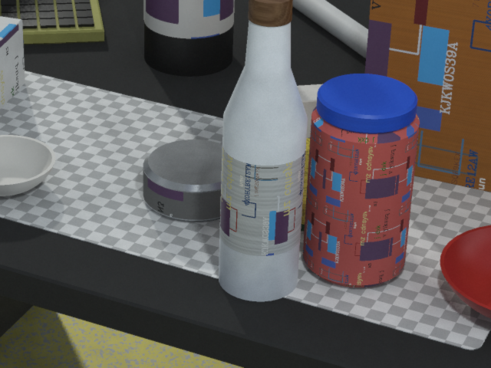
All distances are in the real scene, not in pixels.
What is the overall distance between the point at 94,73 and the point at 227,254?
0.398 m

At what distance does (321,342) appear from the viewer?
1.039 m

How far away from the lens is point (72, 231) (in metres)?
1.157

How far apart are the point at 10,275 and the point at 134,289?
0.099 metres

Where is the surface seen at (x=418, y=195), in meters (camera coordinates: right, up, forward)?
(0.145, -0.009, 1.226)

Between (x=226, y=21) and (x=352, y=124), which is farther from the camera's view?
(x=226, y=21)

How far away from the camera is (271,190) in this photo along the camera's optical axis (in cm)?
103.3

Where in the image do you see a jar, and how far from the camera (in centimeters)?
(360, 179), 104.8 centimeters

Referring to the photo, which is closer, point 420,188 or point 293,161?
point 293,161

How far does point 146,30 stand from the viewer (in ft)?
4.651

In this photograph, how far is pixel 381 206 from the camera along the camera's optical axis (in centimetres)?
106.1

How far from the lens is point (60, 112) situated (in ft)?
4.384

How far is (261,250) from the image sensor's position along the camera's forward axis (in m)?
1.057

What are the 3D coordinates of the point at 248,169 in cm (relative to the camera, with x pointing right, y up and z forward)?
(0.2, 1.1, 102.7)

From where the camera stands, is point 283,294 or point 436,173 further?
point 436,173

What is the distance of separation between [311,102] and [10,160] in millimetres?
268

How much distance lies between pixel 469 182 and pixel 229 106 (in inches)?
11.62

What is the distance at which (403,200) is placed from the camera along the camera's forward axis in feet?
3.519
